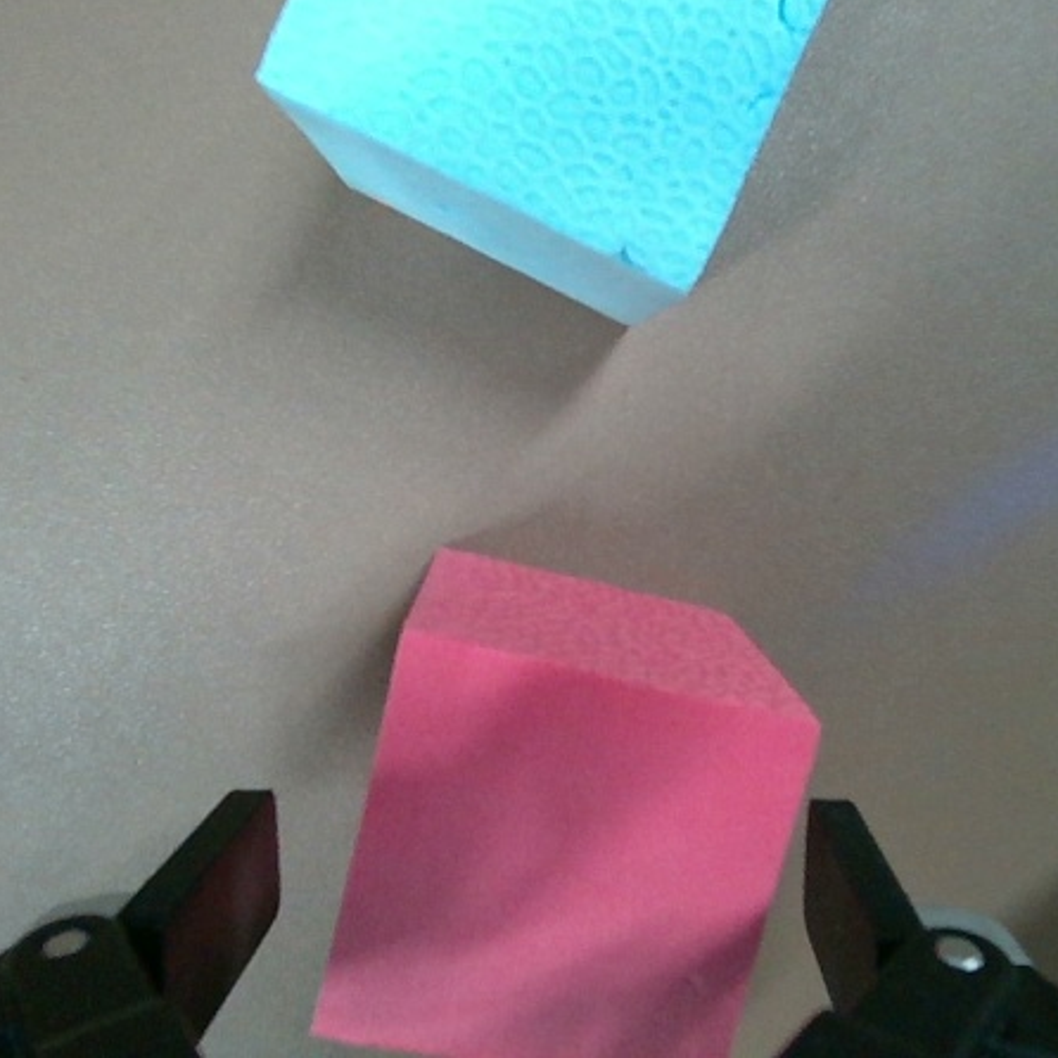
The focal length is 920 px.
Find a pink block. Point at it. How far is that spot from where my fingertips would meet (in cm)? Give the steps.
Where the fingertips would meet: at (542, 846), depth ~ 16.4 cm
Pink block: at (596, 755), depth ~ 12.2 cm
Ahead = object depth - fingertip depth = 12.2 - 16.4 = -4.2 cm
Right of the fingertips ~ 1.0 cm
Down from the fingertips ~ -2.8 cm
Distance = sqrt(ahead**2 + right**2 + down**2) = sqrt((-4.2)**2 + 1.0**2 + (-2.8)**2) = 5.1 cm
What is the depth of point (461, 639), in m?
0.121
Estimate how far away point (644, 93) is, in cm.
10.9
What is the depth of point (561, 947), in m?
0.124
